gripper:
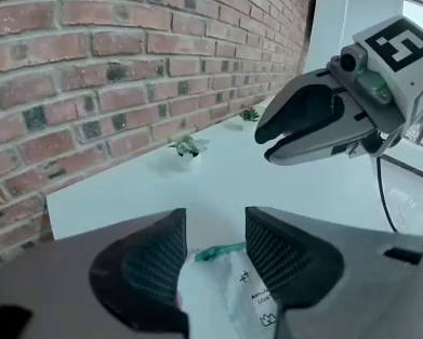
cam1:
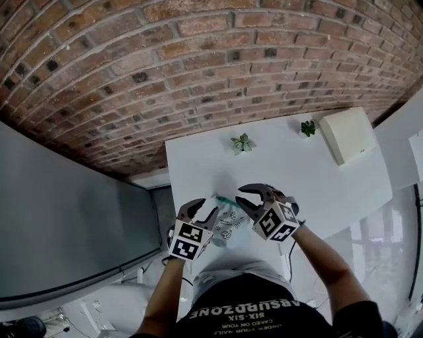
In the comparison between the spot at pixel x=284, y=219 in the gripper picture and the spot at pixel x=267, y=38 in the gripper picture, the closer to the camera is the spot at pixel x=284, y=219 in the gripper picture.
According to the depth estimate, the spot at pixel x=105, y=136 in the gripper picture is 13.1 inches from the camera.
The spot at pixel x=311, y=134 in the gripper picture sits 5.2 inches from the camera.
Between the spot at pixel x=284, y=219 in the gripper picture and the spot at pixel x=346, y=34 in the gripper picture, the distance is 98.7 inches.
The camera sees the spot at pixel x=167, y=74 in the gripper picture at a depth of 14.3 inches.
